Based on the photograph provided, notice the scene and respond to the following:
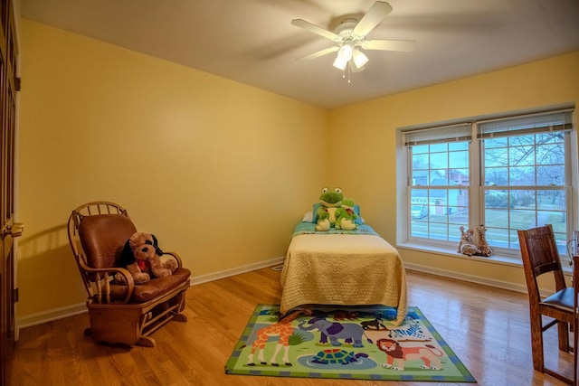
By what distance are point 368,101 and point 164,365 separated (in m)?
4.00

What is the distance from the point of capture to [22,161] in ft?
6.87

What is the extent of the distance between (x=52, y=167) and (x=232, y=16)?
192 cm

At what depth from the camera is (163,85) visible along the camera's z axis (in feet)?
9.21

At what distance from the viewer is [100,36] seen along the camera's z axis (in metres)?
2.36

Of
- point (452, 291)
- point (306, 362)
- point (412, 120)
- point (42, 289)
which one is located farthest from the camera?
point (412, 120)

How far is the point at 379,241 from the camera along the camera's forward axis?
2.54 meters

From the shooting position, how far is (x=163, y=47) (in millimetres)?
2559

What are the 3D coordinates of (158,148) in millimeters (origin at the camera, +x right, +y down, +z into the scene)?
(-1364, -463, 2789)

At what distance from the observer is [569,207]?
2807mm

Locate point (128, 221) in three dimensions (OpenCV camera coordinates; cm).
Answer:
(-142, 25, 235)

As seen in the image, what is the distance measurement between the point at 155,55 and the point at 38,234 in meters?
1.94

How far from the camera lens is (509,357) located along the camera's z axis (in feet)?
5.74

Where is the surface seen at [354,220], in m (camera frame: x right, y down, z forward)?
(0.78, 0.33, 3.22)

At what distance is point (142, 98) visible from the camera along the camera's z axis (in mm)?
2676

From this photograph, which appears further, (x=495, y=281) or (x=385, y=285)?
(x=495, y=281)

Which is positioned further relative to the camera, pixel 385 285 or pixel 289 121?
pixel 289 121

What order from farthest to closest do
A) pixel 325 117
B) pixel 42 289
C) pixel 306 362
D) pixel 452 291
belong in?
pixel 325 117, pixel 452 291, pixel 42 289, pixel 306 362

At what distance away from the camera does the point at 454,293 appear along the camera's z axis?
283cm

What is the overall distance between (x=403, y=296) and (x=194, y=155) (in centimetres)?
253

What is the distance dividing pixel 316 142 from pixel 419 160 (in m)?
1.62

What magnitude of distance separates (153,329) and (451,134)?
3961 millimetres

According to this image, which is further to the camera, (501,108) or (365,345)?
(501,108)
